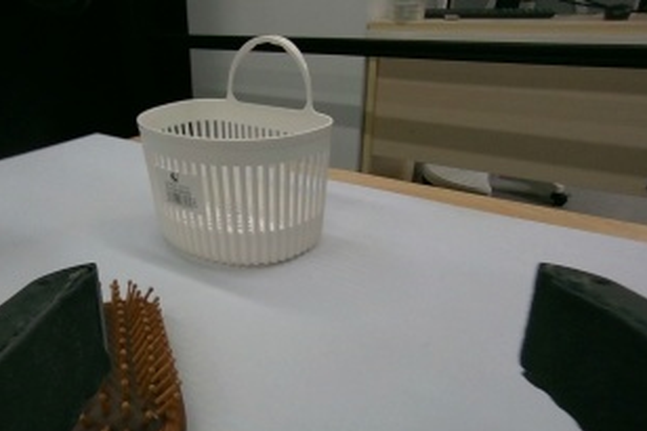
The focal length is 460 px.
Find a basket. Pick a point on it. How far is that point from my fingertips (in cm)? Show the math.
Where the fingertips would meet: at (308, 278), depth ≈ 11.2 cm
Basket: at (236, 179), depth ≈ 31.6 cm
Ahead = object depth - fingertip depth = 31.6 - 11.2 = 20.4 cm
Right of the fingertips ≈ -3.4 cm
Down from the fingertips ≈ -5.6 cm
Distance = √(ahead² + right² + down²) = √(20.4² + (-3.4)² + (-5.6)²) = 21.4 cm
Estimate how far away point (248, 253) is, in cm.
34.4
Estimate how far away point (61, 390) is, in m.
0.07
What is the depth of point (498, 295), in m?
0.31
